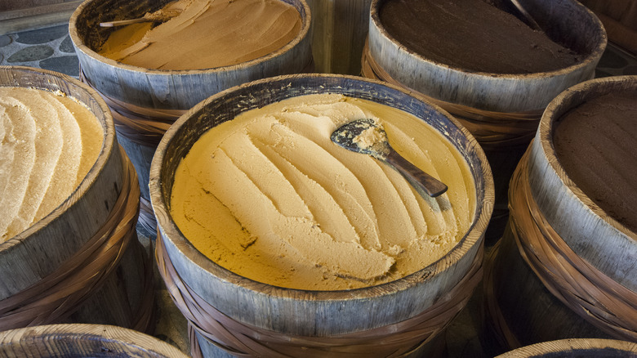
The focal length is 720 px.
Q: How long is the barrel rim @ (326, 294) in reality, in m?
A: 0.443 meters
Q: how long is the thing, the light tan miso paste @ (318, 197)
Report lengths in m.
A: 0.444 meters
Q: How far is the light tan miso paste @ (318, 197) from where the picture was taken, in m?
A: 1.064 meters
Q: Which is the more distant of the metal spoon @ (384, 153) and the barrel rim @ (326, 294)?
A: The metal spoon
